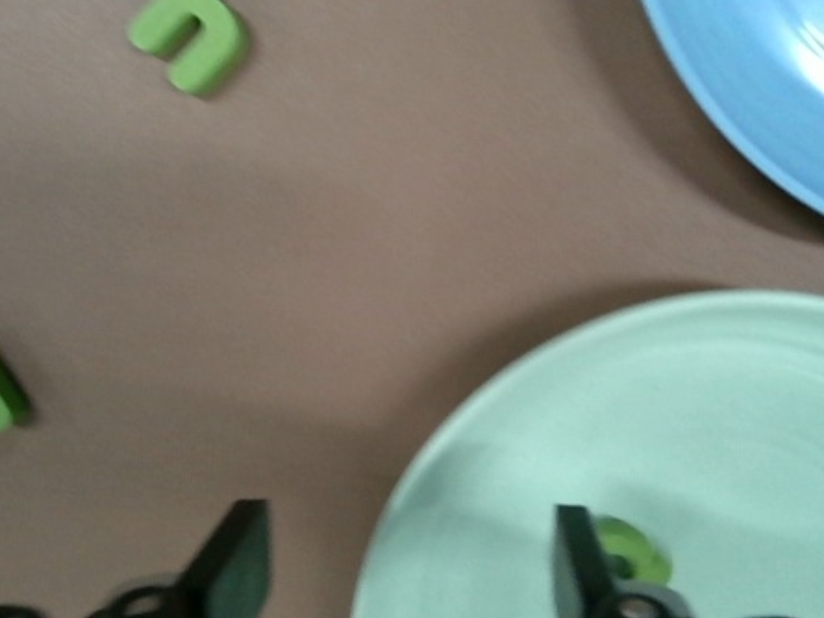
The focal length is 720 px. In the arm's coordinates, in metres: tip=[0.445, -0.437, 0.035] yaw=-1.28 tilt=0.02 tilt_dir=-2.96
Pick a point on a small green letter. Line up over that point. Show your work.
Small green letter: at (626, 546)
Spot straight below the gripper: (416, 518)
Offset right in the picture ≈ 0.056 m
Offset up in the picture ≈ -0.012 m
Picture right, in the arm's axes = (cos(yaw), sin(yaw)) = (cos(-1.28), sin(-1.28)) = (0.287, -0.958)
Picture up, in the arm's axes = (-sin(yaw), cos(yaw)) = (0.958, 0.287)
Move = offset right · picture right + offset up · picture up = 0.056 · (0.287, -0.958) + (-0.012) · (0.958, 0.287) = (0.005, -0.057) m
Goal = tip + move = (0.445, -0.437) + (0.005, -0.057) = (0.450, -0.494) m
Distance to move = √(0.005² + (-0.057)²) = 0.057 m
Already lined up (within 0.02 m)? 0.057 ≥ 0.02, so no
